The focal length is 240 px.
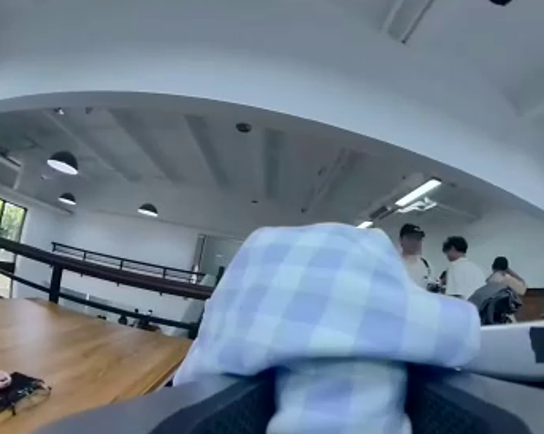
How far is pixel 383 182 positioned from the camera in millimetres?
4802

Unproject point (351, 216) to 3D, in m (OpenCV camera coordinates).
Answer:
(2.310, -0.062, 6.809)

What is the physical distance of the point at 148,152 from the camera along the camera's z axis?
5.626m

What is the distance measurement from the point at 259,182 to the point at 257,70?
4.767 m

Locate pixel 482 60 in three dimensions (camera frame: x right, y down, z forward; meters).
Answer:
(1.975, -1.735, 1.661)

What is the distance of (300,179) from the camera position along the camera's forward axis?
5.828 m

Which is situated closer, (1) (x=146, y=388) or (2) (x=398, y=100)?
(1) (x=146, y=388)

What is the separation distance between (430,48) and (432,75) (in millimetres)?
391

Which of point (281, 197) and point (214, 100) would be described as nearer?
point (214, 100)

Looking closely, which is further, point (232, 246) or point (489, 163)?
point (232, 246)

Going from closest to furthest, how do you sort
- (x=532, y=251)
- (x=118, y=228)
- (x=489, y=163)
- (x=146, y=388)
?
(x=146, y=388)
(x=489, y=163)
(x=532, y=251)
(x=118, y=228)

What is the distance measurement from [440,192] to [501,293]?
3615mm

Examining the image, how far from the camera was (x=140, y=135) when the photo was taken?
16.925 ft

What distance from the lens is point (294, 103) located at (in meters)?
1.599

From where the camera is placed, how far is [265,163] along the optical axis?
5516 mm

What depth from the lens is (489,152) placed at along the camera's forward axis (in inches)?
61.79

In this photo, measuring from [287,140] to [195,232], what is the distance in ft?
12.030

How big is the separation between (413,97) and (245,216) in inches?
225.17

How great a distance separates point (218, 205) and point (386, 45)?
5.885 m

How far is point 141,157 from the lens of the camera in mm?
5796

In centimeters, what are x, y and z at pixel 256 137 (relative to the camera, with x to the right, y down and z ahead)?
(-32.8, -152.2, 464.5)

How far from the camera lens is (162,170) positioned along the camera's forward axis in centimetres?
650.1

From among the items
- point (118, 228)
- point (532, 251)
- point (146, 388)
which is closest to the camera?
point (146, 388)
